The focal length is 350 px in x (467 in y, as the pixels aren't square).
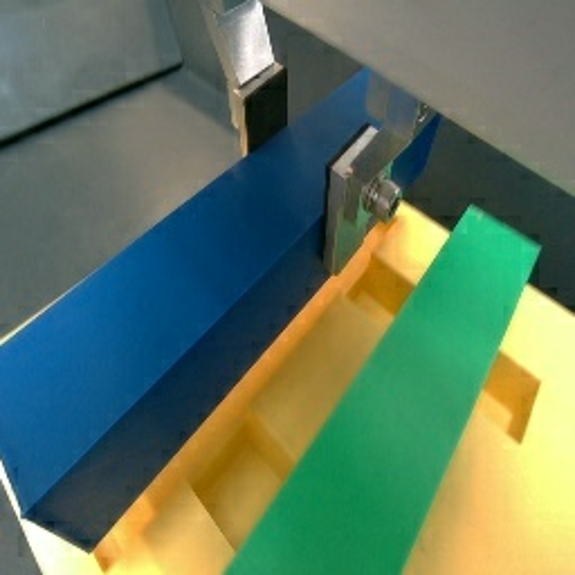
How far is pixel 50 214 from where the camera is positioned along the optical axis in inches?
11.24

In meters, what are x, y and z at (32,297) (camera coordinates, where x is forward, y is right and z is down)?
(0.241, -0.172, 0.005)

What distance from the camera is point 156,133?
0.357 metres

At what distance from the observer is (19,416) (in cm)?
8.5

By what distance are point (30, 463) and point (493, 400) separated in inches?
8.00

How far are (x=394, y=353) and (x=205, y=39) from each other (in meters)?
0.376

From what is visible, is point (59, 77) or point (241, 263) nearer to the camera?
point (241, 263)

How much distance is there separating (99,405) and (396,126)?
98 mm

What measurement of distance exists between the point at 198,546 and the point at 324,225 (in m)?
0.096

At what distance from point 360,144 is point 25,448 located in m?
0.109

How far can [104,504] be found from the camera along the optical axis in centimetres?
9.5

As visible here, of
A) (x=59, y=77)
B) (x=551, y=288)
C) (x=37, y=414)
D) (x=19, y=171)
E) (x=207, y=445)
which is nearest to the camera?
(x=37, y=414)

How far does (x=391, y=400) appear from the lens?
0.410ft

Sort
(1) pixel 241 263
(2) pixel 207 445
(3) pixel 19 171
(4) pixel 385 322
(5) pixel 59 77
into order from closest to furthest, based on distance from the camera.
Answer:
1. (1) pixel 241 263
2. (2) pixel 207 445
3. (4) pixel 385 322
4. (3) pixel 19 171
5. (5) pixel 59 77

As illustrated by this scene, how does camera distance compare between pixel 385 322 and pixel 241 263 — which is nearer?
pixel 241 263

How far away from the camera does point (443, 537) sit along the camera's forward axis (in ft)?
0.418

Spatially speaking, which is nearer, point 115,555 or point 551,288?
point 115,555

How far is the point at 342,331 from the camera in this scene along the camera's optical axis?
0.174 m

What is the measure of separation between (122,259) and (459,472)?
0.140 metres

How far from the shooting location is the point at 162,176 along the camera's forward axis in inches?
12.64

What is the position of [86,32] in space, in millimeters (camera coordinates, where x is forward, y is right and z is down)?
(375, -210, -206)

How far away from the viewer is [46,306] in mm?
238

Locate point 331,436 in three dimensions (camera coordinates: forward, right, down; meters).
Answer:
(0.117, 0.017, 0.038)
